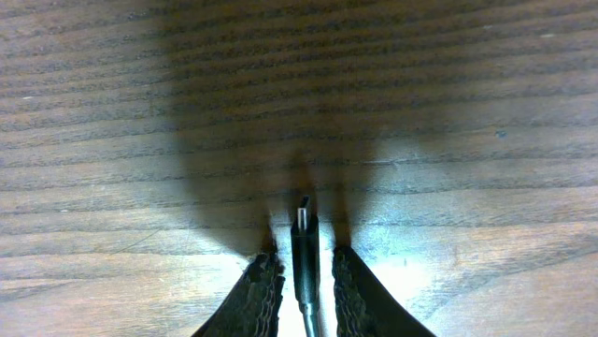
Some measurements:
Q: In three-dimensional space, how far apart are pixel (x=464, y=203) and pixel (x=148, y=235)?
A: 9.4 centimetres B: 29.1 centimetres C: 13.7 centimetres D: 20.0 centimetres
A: A
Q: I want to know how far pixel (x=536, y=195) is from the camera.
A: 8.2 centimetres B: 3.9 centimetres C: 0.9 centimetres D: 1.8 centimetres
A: A
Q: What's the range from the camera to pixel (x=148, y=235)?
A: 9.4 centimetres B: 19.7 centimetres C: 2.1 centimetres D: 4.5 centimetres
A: A
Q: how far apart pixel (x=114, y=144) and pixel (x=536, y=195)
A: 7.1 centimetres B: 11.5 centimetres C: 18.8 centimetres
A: B
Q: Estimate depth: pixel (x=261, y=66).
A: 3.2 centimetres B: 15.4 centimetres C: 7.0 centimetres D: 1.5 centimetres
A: C
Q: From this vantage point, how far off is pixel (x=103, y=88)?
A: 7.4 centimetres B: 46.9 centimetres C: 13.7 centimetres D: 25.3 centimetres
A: A
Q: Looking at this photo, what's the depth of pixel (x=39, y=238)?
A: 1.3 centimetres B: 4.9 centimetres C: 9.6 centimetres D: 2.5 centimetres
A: C
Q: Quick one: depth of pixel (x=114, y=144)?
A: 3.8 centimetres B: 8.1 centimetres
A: B
